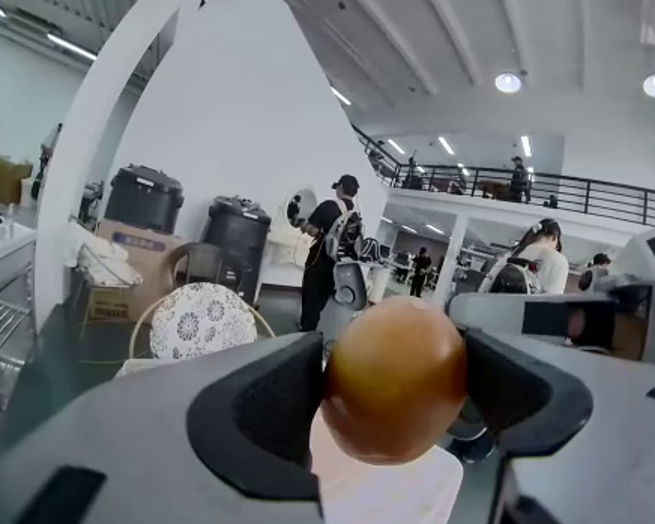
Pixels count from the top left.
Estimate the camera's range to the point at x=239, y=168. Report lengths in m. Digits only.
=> 2.498
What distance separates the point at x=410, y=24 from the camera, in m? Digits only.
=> 3.199
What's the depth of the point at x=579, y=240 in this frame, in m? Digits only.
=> 2.889
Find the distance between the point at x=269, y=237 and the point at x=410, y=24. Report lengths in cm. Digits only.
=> 552.0
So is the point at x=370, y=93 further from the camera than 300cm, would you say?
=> yes
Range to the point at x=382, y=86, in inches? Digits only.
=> 221.3
